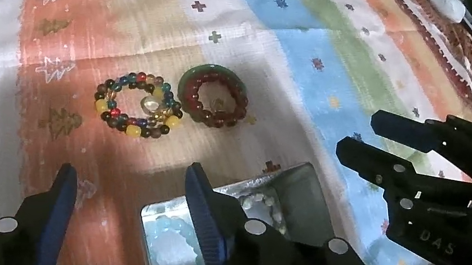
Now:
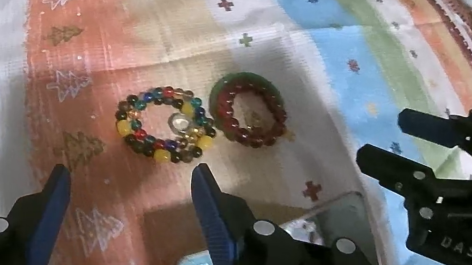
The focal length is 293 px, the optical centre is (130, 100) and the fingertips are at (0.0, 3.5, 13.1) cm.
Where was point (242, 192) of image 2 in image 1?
[205, 166]
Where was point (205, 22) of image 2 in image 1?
[179, 20]
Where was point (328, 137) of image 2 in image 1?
[287, 122]
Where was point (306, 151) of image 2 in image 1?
[265, 133]
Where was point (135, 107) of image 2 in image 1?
[111, 89]
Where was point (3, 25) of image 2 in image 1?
out of view
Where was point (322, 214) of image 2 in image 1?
[279, 188]
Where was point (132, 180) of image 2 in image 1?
[106, 151]
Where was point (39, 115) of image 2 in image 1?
[28, 93]
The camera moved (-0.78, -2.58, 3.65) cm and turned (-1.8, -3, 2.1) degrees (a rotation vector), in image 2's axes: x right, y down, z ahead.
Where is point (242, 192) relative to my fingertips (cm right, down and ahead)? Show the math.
Match in image 1: (205, 166)
Lens distortion: too large to triangulate
Depth by eye ≈ 22.2 cm
Right of the camera ≈ 9.3 cm
Down from the camera ≈ 7.6 cm
Offset = (right, down, depth) − fingertips = (9.3, 7.6, 22.2) − (0.0, 3.5, 13.1) = (9.3, 4.1, 9.1) cm
Between the fingers? no
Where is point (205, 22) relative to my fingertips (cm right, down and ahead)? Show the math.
Match in image 1: (179, 20)
Lens distortion: too large to triangulate
Depth by eye ≈ 30.9 cm
Right of the camera ≈ 8.4 cm
Down from the camera ≈ -8.7 cm
Offset = (right, down, depth) − fingertips = (8.4, -8.7, 30.9) − (0.0, 3.5, 13.1) = (8.4, -12.2, 17.8) cm
Between the fingers? no
